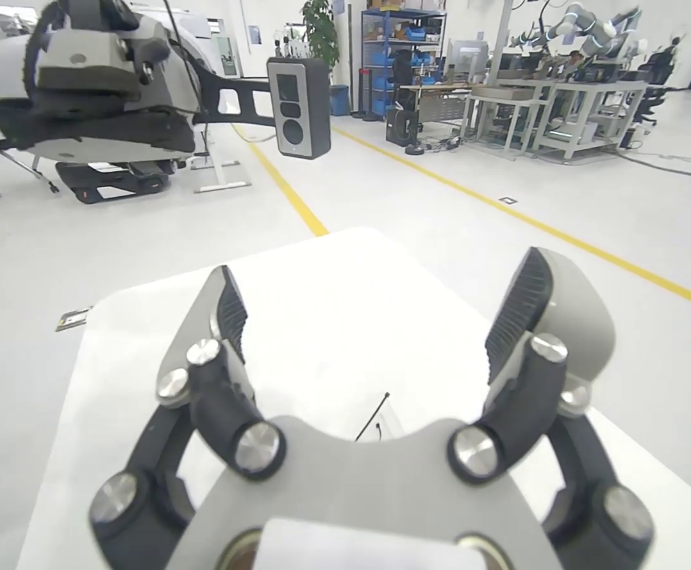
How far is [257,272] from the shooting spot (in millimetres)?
628

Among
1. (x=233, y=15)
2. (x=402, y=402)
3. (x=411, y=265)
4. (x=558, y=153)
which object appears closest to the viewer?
(x=402, y=402)

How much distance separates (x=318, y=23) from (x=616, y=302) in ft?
19.425

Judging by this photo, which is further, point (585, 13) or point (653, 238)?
point (585, 13)

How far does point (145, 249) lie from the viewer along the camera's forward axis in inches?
78.07

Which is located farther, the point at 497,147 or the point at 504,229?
the point at 497,147

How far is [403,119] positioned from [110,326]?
3.942 meters

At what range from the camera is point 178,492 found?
0.075 metres

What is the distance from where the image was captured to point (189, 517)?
72 mm

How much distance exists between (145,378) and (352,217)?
1.909 meters

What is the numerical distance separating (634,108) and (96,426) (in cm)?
498.6

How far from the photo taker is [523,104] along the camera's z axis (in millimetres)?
2817

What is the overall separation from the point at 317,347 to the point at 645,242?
97.47 inches

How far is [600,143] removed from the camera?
9.546 feet

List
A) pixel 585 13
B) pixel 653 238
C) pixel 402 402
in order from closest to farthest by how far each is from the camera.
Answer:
1. pixel 402 402
2. pixel 653 238
3. pixel 585 13

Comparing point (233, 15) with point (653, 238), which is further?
point (233, 15)

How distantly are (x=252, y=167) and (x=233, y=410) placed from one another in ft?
11.501

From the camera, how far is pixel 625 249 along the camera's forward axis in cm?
171.9

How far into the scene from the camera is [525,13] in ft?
9.739

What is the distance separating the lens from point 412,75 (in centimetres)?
380.3

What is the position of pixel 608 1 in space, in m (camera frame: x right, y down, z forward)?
(4.044, -4.348, 3.491)

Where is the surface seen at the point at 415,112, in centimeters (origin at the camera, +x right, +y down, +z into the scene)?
(92.0, -228.3, 340.8)

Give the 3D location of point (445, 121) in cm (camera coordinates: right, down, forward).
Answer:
(146.3, -240.2, 376.3)
